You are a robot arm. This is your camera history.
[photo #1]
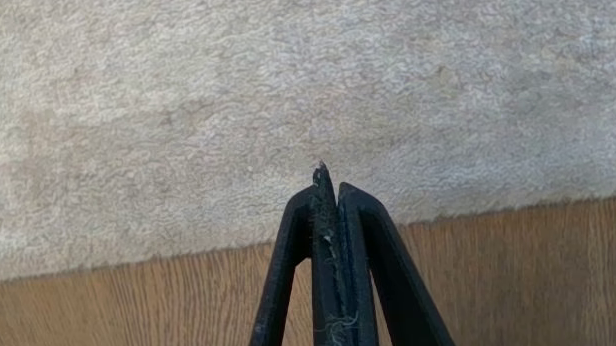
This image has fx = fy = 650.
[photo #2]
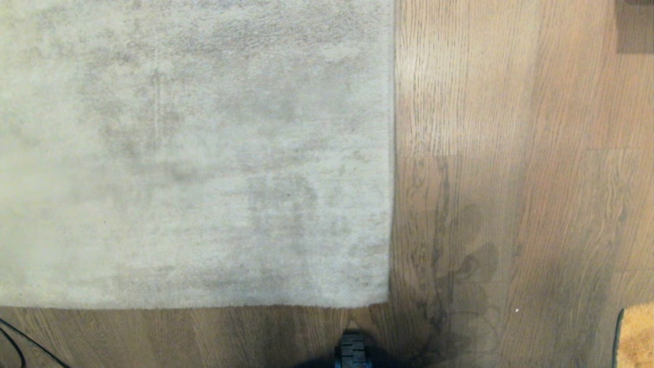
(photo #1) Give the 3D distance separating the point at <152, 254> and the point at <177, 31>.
From the point at <152, 254> to the point at <177, 31> it is 17.5 cm.
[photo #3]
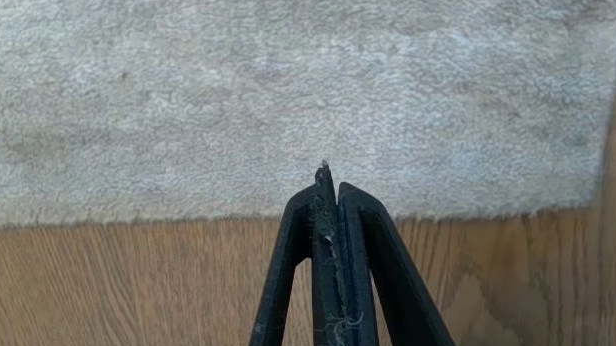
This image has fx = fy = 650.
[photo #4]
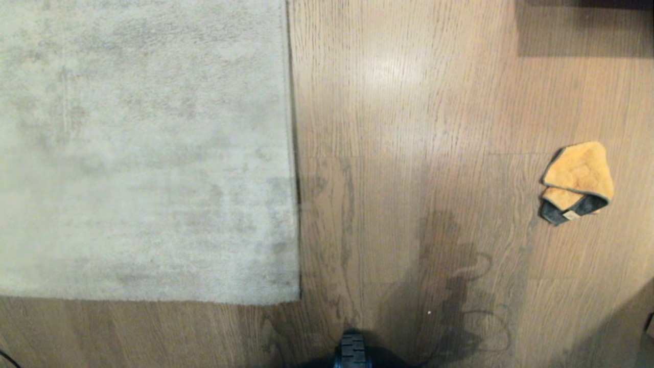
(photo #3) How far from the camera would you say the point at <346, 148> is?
Measured from the camera, the point at <346, 148> is 46.9 cm away.
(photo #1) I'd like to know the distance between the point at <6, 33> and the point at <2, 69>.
The point at <6, 33> and the point at <2, 69> sit about 2.6 cm from each other.
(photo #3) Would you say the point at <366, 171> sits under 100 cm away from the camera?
yes
